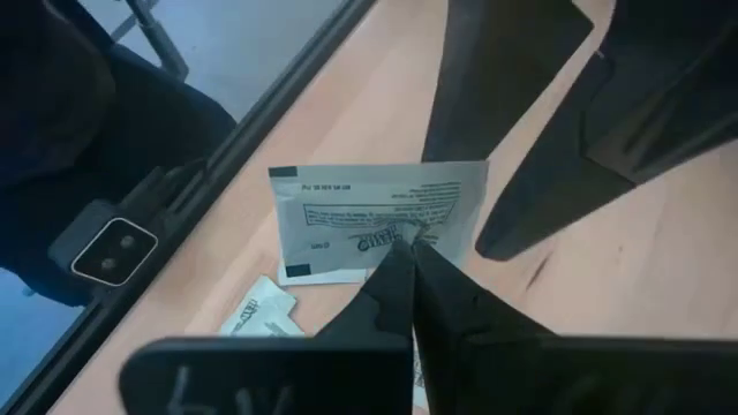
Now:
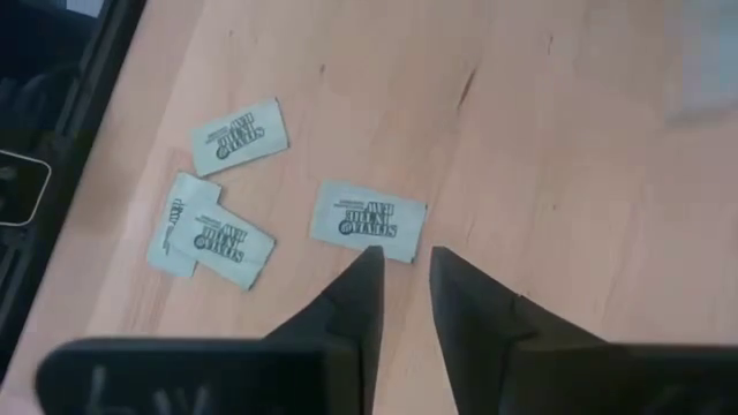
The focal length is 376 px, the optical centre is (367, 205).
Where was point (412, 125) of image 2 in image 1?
hidden
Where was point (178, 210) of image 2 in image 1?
[251, 310]
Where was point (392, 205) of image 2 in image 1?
hidden
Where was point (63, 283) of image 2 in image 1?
[126, 347]
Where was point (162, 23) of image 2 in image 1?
[284, 145]
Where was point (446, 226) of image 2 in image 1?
hidden
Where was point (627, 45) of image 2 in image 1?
[692, 274]
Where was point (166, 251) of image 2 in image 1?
hidden
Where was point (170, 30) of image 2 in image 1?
[289, 153]
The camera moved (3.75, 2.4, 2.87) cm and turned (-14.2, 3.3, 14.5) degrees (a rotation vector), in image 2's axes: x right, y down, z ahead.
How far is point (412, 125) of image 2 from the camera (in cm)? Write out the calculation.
In image 1: hidden, so can't triangulate
Depth by eye ≈ 21.8 cm
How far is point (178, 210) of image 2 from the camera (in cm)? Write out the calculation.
In image 1: (251, 310)
Lens distortion: small
With the camera's turn undone = (251, 310) rotated by (14.2, -3.3, -14.5) degrees = (251, 243)
Disparity in x = 251 - 178 = 73 px
Pixels from centre = 251 - 367 = -116 px
Depth = (focal length × move right - pixels from centre × move ahead) / disparity = (376 × 3.75 - (-116) × 2.87) / 73 = (1410 - (-332.92)) / 73 = 1742.92 / 73 = 23.9 cm
